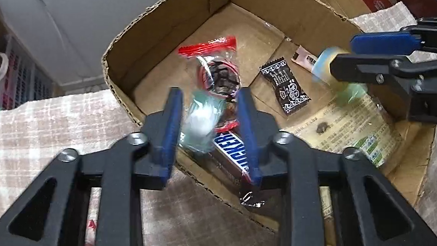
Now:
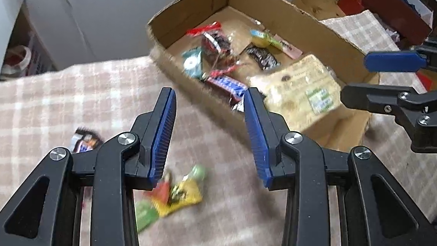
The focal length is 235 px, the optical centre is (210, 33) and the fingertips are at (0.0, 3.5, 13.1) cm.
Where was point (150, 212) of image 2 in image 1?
out of view
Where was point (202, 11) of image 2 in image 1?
[194, 15]
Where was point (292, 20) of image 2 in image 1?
[320, 22]
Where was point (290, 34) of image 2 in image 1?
[315, 40]
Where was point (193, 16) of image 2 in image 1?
[181, 24]
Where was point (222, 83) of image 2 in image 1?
[228, 144]
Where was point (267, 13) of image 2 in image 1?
[286, 13]
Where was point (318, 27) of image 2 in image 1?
[350, 29]
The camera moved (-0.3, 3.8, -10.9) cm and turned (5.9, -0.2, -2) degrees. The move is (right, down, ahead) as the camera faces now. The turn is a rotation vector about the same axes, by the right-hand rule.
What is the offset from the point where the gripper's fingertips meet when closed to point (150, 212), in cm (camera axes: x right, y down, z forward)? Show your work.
In image 1: out of view, so can't triangulate
Estimated depth ≈ 17.1 cm
Right of the camera ≈ -5.7 cm
Down from the camera ≈ 17.2 cm
From the fingertips = (right, down, depth) - fingertips = (-5.7, 17.2, 17.1) - (0.0, 3.5, 13.1) = (-5.7, 13.7, 4.0) cm
If I closed now, would that point be between the fingertips? no
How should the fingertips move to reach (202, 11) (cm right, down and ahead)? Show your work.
In image 1: (194, 15)
Lens distortion: small
Without the rotation = (194, 15) rotated by (-5.9, 0.2, 2) degrees = (195, 39)
Shift in y = 39 - 11 = 28 px
Pixels from centre = 39 - 33 = 6 px
Depth = (focal length × move down - pixels from centre × move ahead) / shift = (235 × 3.8 - 6 × (-10.9)) / 28 = (893 - (-65.4)) / 28 = 958.4 / 28 = 34.2 cm
Right of the camera = (x - centre x) × depth / focal length = (202 - 210) × 34.2 / 235 = -1.2 cm
Down from the camera = (y - centre y) × depth / focal length = (11 - 33) × 34.2 / 235 = -3.2 cm
From the fingertips = (right, down, depth) - fingertips = (-1.2, -3.2, 34.2) - (0.0, 3.5, 13.1) = (-1.2, -6.7, 21.1) cm
If I closed now, would that point be between the fingertips? no
